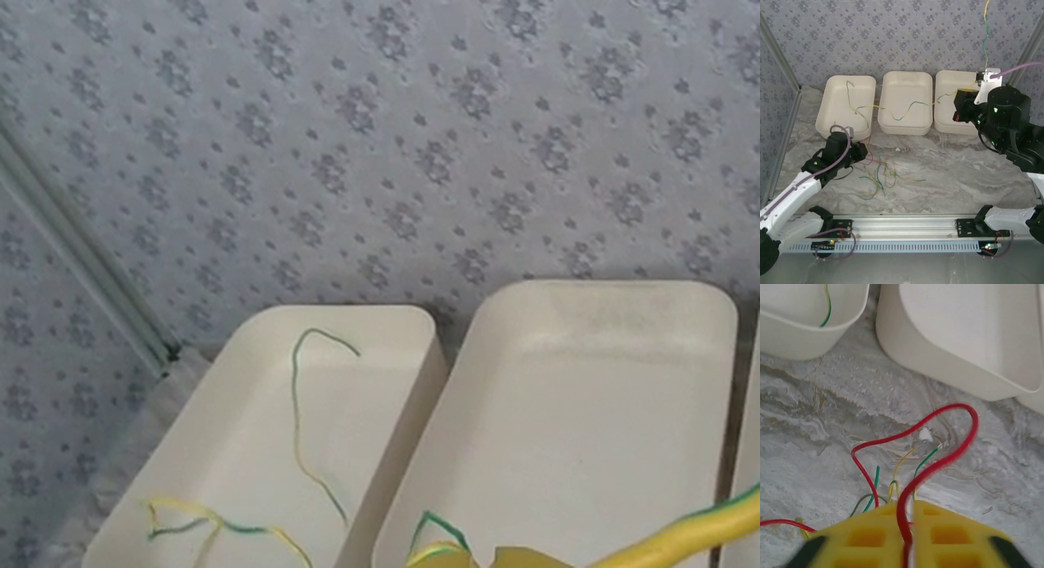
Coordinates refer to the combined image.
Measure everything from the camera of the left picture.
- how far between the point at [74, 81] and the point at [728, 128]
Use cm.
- Straight line: 63.8 cm.
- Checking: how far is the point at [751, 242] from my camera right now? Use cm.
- 65.7 cm or so.
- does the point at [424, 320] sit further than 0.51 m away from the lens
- Yes
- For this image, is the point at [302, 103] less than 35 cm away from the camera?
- No
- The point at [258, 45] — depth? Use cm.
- 70.3 cm, roughly.
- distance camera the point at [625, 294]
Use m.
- Approximately 0.731 m.
